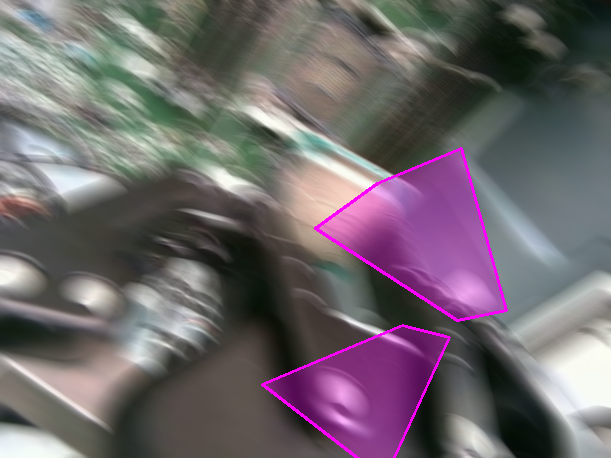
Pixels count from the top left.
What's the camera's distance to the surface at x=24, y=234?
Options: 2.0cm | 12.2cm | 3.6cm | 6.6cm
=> 6.6cm
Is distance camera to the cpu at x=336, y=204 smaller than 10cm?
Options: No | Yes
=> No
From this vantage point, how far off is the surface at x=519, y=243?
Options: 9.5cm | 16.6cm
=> 16.6cm
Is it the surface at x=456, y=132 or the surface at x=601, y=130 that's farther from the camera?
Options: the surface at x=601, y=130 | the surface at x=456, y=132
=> the surface at x=456, y=132
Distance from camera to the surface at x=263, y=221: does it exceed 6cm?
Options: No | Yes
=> Yes
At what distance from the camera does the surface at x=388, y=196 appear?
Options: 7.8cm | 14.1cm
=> 14.1cm
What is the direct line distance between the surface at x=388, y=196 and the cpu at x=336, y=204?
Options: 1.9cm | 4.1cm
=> 1.9cm
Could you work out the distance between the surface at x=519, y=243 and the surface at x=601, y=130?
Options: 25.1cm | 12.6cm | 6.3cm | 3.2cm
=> 6.3cm
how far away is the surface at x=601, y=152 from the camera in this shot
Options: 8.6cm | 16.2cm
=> 16.2cm
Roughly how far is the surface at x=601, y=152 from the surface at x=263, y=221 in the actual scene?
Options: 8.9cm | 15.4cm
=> 15.4cm
